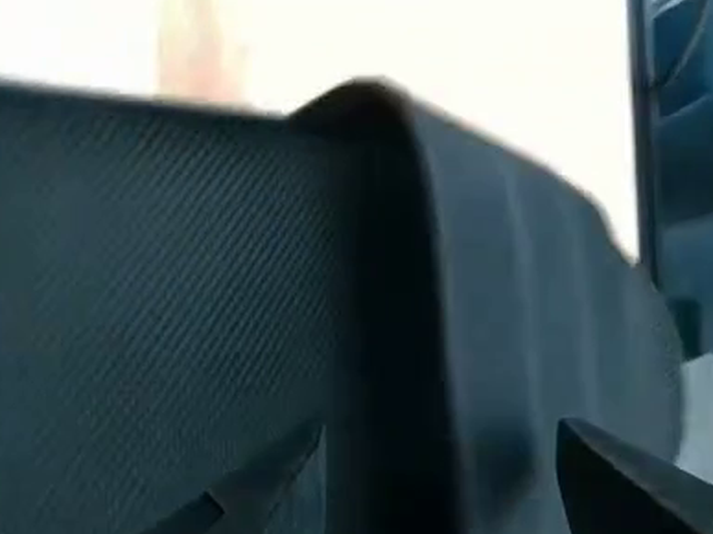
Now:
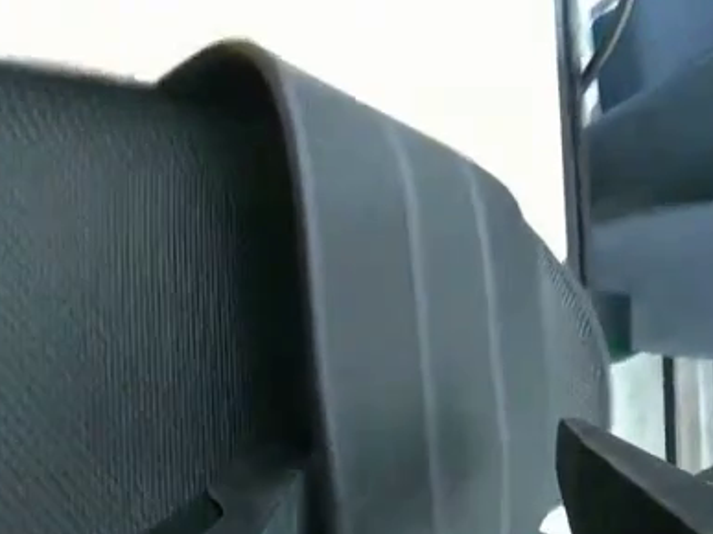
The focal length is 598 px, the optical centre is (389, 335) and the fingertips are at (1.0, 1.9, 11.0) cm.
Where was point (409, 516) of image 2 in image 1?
[511, 508]
